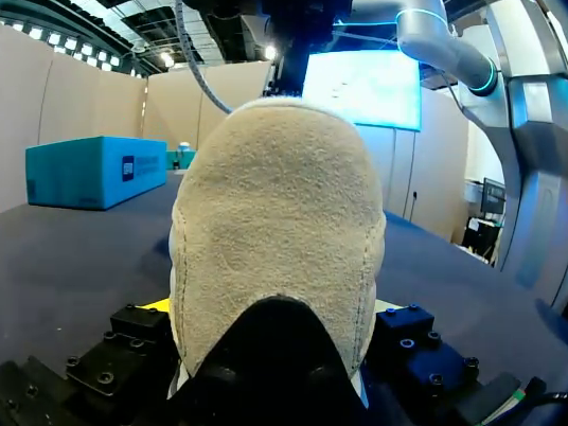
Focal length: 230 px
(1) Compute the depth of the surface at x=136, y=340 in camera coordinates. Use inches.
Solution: 2.1 inches
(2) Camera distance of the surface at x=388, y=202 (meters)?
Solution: 2.264 meters
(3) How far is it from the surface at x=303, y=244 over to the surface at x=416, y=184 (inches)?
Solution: 104.1 inches
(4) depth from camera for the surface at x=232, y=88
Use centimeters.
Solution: 205.7 centimeters
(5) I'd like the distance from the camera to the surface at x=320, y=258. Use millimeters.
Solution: 56 millimeters
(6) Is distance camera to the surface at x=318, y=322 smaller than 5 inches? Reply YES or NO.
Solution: YES
